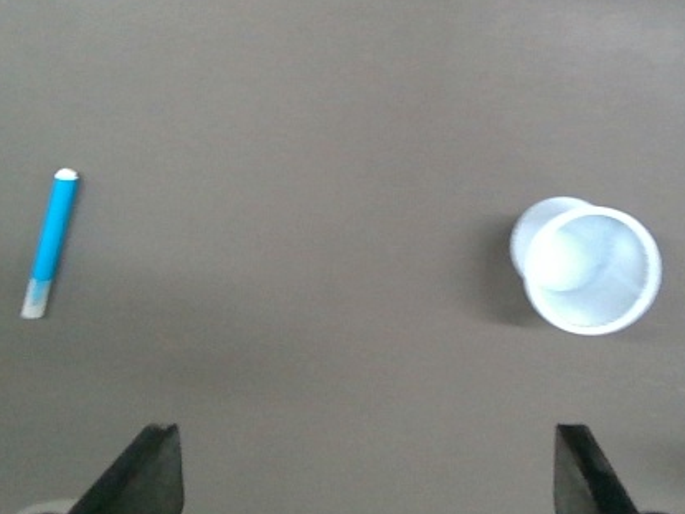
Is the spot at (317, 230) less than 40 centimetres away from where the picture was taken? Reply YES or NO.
NO.

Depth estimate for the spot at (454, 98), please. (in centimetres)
50.5

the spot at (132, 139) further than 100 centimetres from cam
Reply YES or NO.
NO.

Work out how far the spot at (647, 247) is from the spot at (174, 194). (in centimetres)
37.6

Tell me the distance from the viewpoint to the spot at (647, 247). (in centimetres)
41.3

